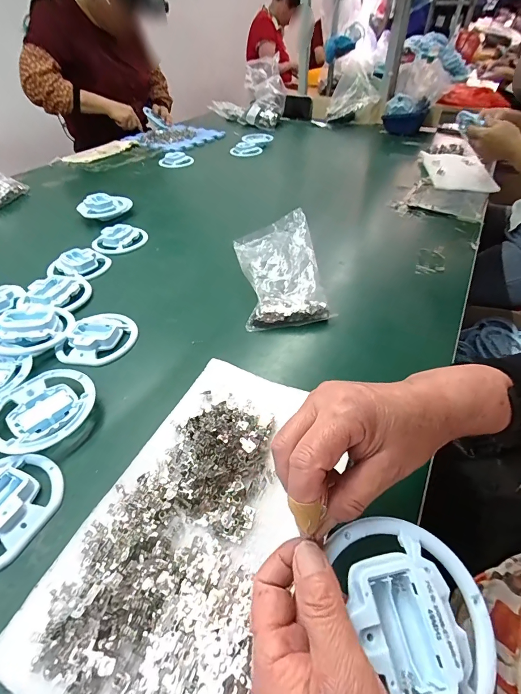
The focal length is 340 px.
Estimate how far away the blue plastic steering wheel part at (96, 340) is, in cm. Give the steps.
Edges: (55, 349), (138, 333)
True span ≈ 11.4 cm
Span in the image = √((138 − 55)² + (349 − 333)²) = 85 px
Depth = focal length × true span / span in the image = 340 × 11.4 / 85 = 45.6 cm
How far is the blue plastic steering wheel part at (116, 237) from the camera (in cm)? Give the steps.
Edges: (91, 247), (146, 232)
True span ≈ 11.1 cm
Span in the image = √((146 − 91)² + (247 − 232)²) = 57 px
Depth = focal length × true span / span in the image = 340 × 11.1 / 57 = 66.2 cm
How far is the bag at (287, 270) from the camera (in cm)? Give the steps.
Edges: (293, 210), (320, 322)
True span ≈ 17.7 cm
Span in the image = √((320 − 293)² + (322 − 210)²) = 115 px
Depth = focal length × true span / span in the image = 340 × 17.7 / 115 = 52.3 cm
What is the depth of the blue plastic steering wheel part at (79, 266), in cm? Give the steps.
Edges: (53, 261), (109, 268)
True span ≈ 10.0 cm
Span in the image = √((109 − 53)² + (268 − 261)²) = 56 px
Depth = focal length × true span / span in the image = 340 × 10.0 / 56 = 60.7 cm
